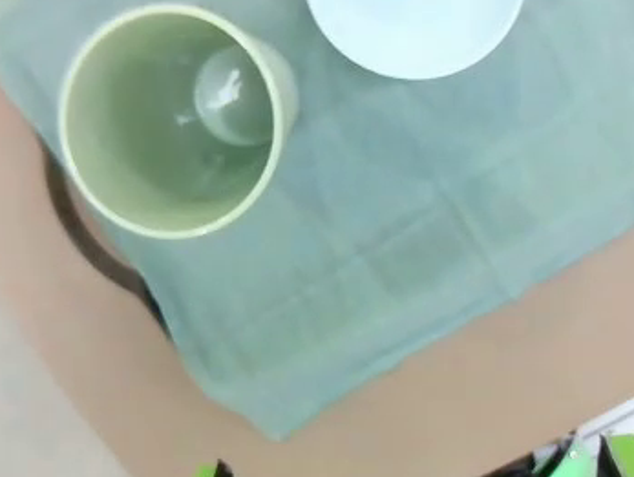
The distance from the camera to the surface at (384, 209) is 402mm.
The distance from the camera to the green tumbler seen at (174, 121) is 373mm.
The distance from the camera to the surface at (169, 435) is 470mm.
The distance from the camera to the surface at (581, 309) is 421mm.
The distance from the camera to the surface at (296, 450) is 466mm.
